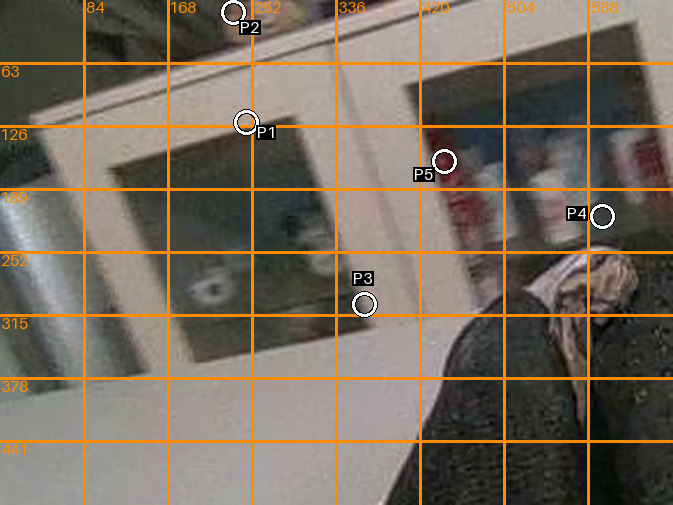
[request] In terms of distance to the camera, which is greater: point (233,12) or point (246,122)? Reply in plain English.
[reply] Of point (233,12) and point (246,122), the one sitting further away is point (233,12).
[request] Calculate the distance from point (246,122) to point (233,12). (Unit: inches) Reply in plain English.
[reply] From point (246,122) to point (233,12) it is 12.7 inches.
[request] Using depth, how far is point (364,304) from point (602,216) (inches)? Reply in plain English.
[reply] A string stretched from point (364,304) to point (602,216) would measure 11.4 inches.
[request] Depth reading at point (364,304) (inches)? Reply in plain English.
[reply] Point (364,304) is at a depth of 42.5 inches.
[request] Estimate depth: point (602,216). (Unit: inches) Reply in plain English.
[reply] Point (602,216) lies at roughly 40.2 inches from the camera.
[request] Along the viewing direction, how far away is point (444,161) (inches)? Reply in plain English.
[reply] Point (444,161) has a depth from the camera of 40.2 inches.
